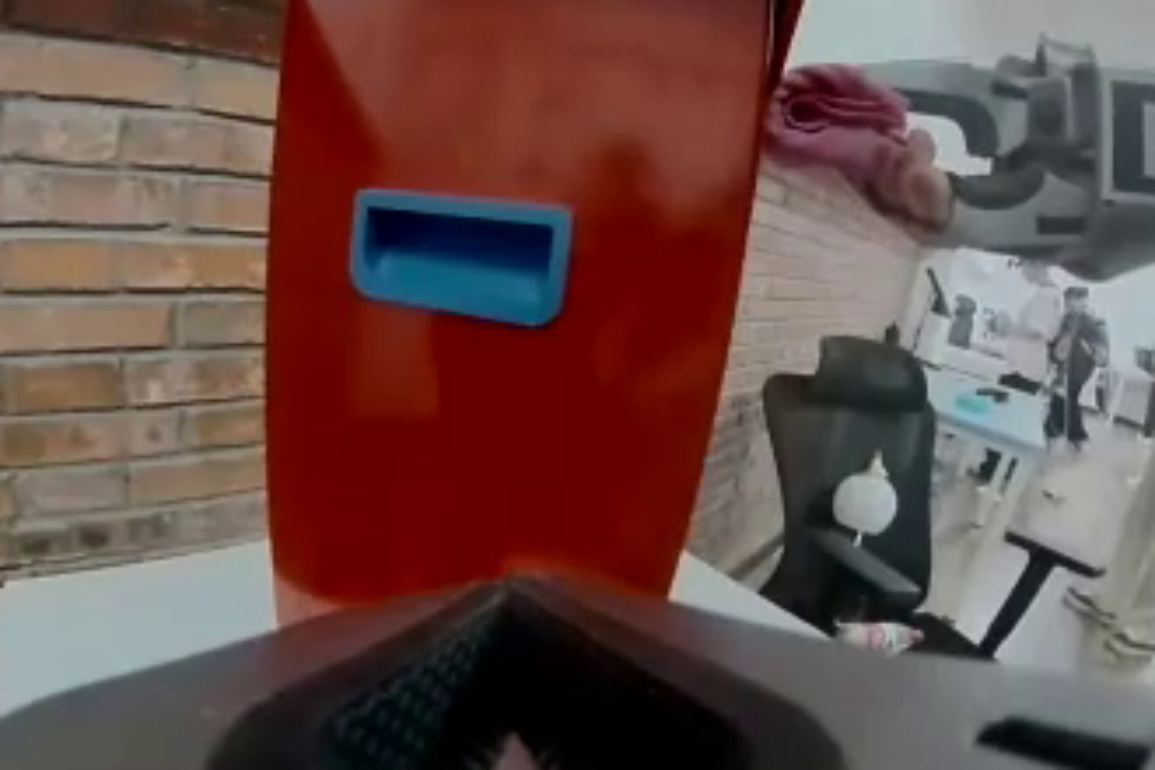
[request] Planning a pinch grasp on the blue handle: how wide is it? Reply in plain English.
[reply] It's about 37mm across.
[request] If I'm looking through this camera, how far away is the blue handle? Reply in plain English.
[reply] I'd estimate 173mm.
